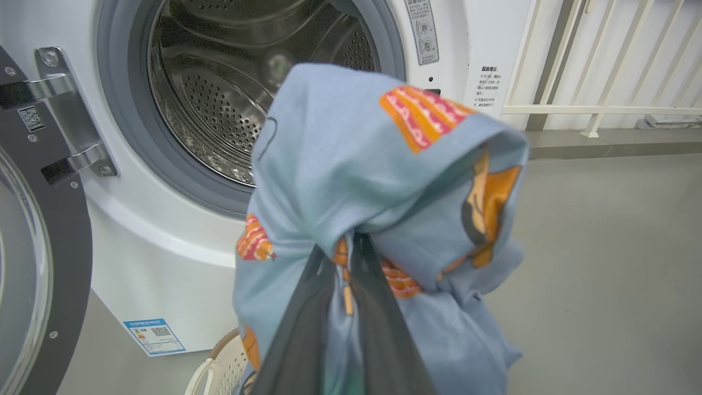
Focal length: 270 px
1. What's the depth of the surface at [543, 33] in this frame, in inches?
45.0 in.
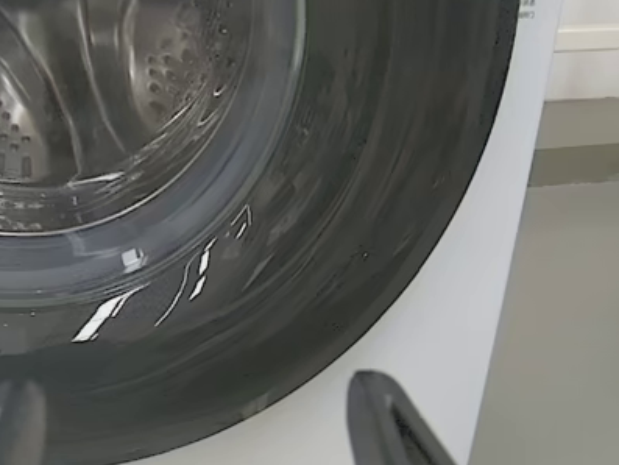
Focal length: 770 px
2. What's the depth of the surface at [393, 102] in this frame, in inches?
15.0 in.
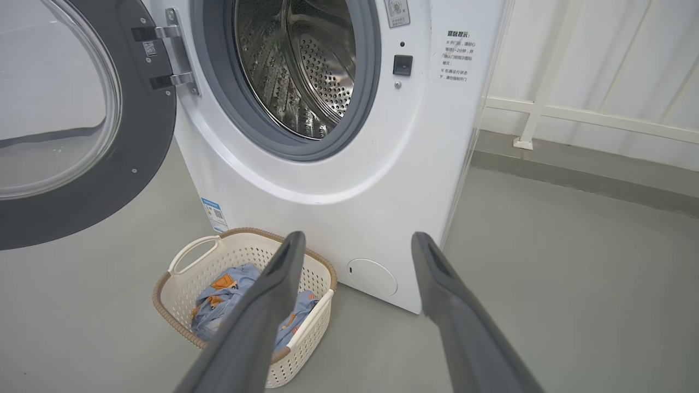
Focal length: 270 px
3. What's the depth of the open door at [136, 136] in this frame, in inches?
16.6 in.
